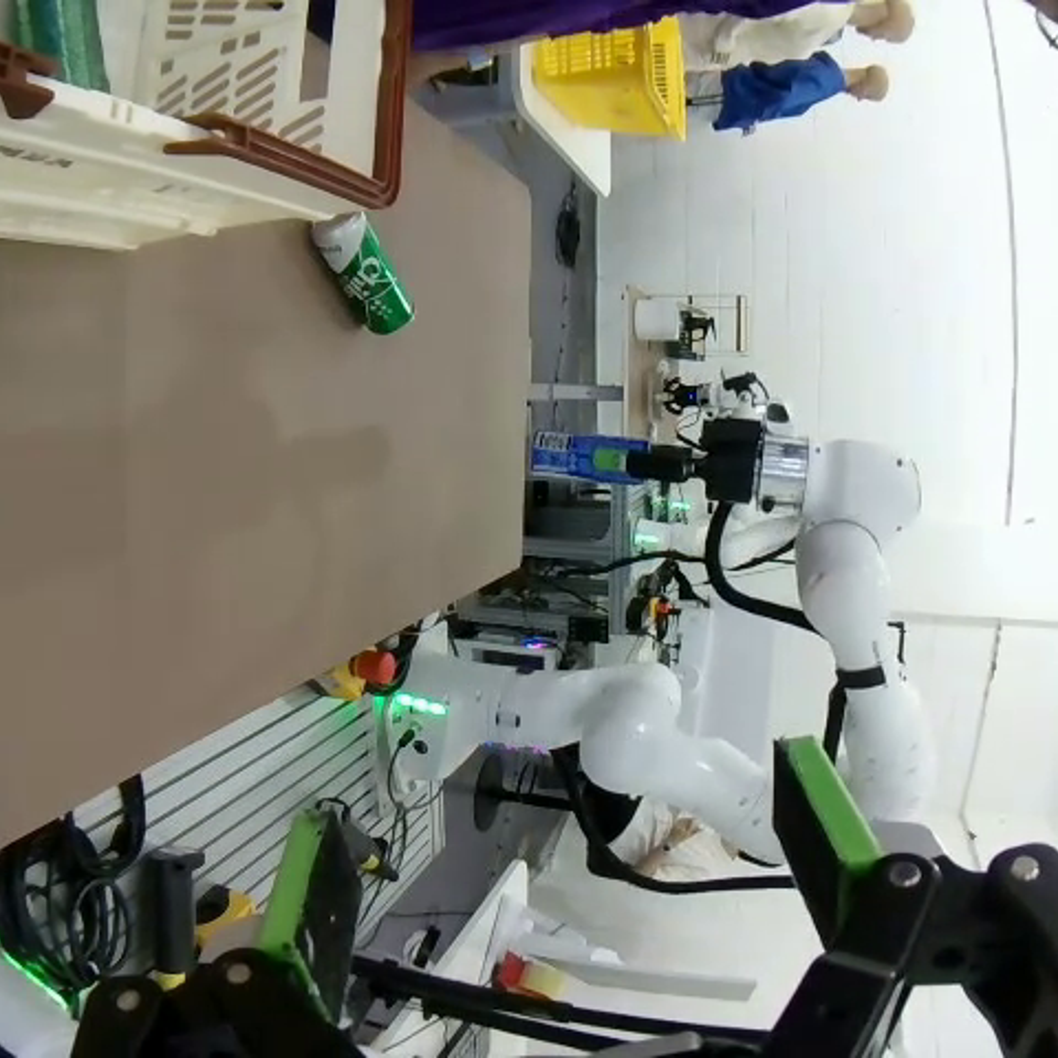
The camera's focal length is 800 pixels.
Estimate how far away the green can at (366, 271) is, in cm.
72.7
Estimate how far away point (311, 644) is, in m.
0.718
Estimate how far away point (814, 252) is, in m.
3.892
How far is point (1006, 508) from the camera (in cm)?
367.4
